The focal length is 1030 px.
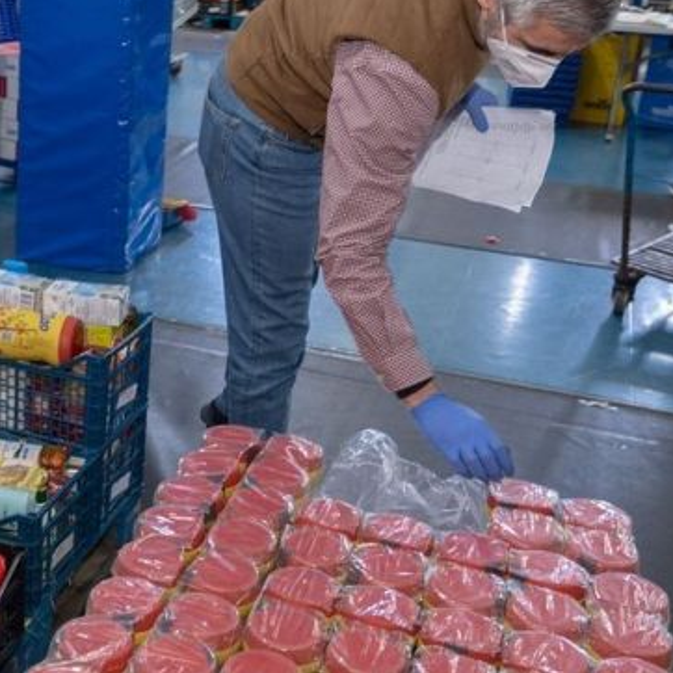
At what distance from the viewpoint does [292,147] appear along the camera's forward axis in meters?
2.13

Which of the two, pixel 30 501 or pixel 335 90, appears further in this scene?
pixel 30 501

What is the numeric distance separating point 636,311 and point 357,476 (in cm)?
252

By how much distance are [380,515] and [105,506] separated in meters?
0.76

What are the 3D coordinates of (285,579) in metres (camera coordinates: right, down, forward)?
(-0.09, 0.40, 1.73)

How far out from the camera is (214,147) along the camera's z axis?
7.33 feet

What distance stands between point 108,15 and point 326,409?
178cm

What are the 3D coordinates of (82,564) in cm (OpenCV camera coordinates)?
(-60, 53, 240)

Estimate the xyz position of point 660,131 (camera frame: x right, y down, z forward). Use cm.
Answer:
(240, -153, 773)

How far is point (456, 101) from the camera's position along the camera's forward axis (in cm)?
202

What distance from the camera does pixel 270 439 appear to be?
212 cm

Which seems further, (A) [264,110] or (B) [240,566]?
(A) [264,110]

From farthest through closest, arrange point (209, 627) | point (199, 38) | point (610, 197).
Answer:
point (199, 38)
point (610, 197)
point (209, 627)

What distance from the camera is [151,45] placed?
13.5 ft

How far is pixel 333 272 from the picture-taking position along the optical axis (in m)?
1.75

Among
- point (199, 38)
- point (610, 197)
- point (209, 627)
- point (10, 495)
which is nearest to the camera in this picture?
point (209, 627)

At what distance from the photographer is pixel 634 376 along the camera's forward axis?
378 centimetres

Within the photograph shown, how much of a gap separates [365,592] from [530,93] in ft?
21.8

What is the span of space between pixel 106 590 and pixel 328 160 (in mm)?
797

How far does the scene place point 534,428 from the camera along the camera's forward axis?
3.35 m

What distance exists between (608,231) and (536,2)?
4011 millimetres

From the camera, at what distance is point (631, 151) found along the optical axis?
13.4 feet

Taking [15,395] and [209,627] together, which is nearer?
[209,627]
